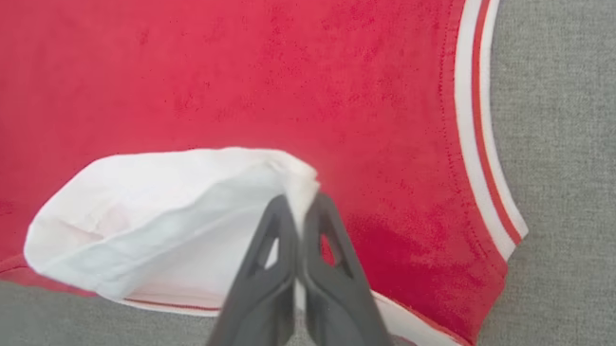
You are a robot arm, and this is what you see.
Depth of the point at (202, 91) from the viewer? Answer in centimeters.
The point at (202, 91) appears at a camera distance of 24.8 cm.

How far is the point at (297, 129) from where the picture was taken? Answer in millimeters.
The point at (297, 129) has a depth from the camera of 228 mm.

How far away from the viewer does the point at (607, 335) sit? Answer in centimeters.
In this image, the depth of the point at (607, 335) is roughly 17.6 cm.

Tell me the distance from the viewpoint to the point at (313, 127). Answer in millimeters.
The distance from the camera to the point at (313, 127) is 226 mm.

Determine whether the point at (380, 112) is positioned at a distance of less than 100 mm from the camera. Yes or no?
no

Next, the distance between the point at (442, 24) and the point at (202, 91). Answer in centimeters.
The direct distance between the point at (442, 24) and the point at (202, 91) works out to 12.4 cm.

